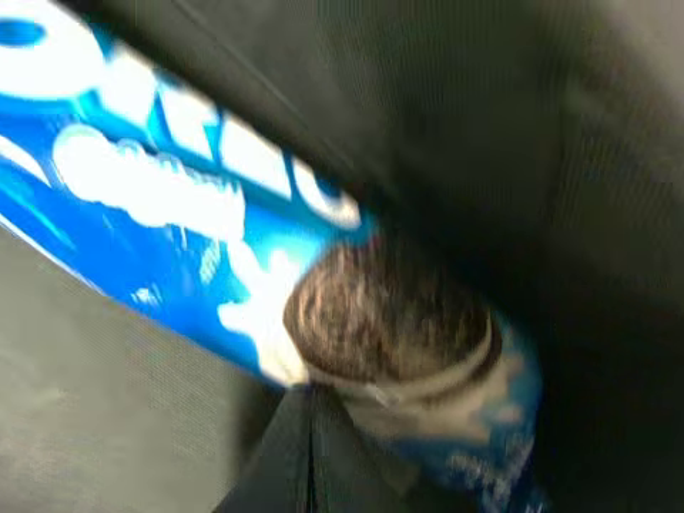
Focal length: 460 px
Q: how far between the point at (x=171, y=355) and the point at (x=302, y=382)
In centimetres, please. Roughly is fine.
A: 5
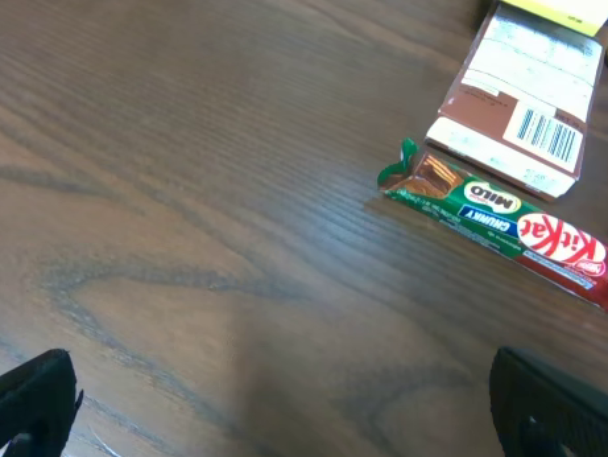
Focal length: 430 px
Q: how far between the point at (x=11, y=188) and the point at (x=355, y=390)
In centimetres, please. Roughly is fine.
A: 18
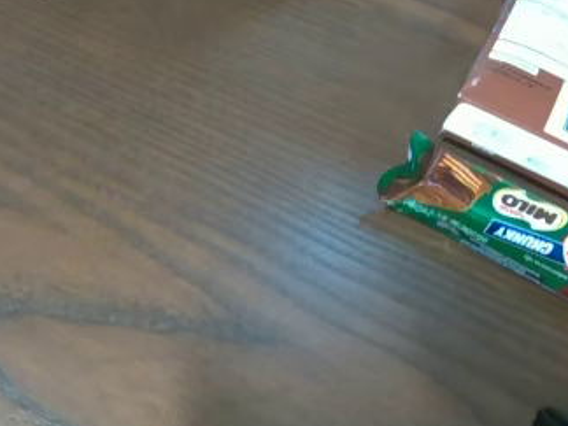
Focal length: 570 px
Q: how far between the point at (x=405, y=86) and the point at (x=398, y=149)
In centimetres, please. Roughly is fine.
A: 4
